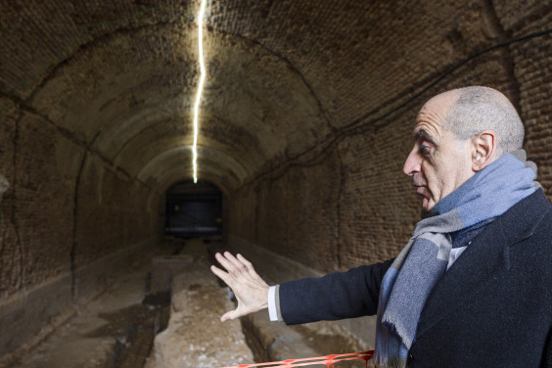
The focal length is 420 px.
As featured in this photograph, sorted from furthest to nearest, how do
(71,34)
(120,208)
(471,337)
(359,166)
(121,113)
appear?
(120,208) > (121,113) > (359,166) > (71,34) > (471,337)

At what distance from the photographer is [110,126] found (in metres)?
11.3

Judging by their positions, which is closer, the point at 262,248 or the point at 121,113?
the point at 121,113

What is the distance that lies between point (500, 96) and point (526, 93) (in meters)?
3.14

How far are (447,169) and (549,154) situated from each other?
9.90 feet

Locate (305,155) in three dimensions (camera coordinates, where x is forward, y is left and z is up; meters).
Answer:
(10.75, -0.79, 0.73)

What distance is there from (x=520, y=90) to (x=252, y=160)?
13.2m

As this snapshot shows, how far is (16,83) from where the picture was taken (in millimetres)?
6596

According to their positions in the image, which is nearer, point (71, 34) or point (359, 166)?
point (71, 34)

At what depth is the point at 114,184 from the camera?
48.6ft

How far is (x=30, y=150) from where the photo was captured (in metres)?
7.77

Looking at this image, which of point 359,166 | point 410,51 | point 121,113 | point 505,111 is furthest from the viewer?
point 121,113

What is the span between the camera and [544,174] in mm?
3822

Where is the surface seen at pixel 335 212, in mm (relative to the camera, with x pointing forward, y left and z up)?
(9046, -1300, -629)

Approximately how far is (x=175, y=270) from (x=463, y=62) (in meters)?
10.5

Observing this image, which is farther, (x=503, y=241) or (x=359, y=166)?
(x=359, y=166)

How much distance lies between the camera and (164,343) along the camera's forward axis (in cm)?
688

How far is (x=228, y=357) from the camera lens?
6380mm

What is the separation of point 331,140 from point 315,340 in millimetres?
3958

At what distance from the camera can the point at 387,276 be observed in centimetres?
151

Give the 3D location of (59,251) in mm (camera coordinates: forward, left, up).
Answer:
(9536, 4660, -1461)

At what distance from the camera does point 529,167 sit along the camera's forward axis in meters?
1.38

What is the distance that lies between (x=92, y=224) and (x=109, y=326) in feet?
12.8
